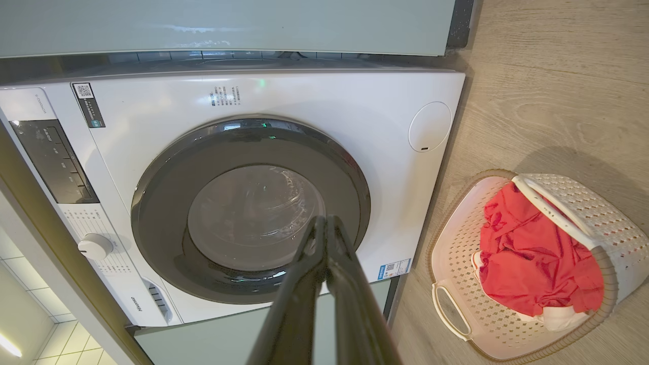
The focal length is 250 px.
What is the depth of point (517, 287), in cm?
40.5
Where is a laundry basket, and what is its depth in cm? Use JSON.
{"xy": [512, 341], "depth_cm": 39.7}
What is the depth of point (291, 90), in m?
0.438
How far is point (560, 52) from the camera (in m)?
0.372
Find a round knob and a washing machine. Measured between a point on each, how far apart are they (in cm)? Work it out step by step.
Round knob: at (95, 246), depth ≈ 46.2 cm
Washing machine: at (190, 155), depth ≈ 40.8 cm
Gap in the image plane ≈ 27.2 cm
Depth gap = 46.2 − 40.8 = 5.4 cm
Total distance = √(gap in the image plane² + depth gap²) = √(27.2² + 5.4²) = 27.7 cm
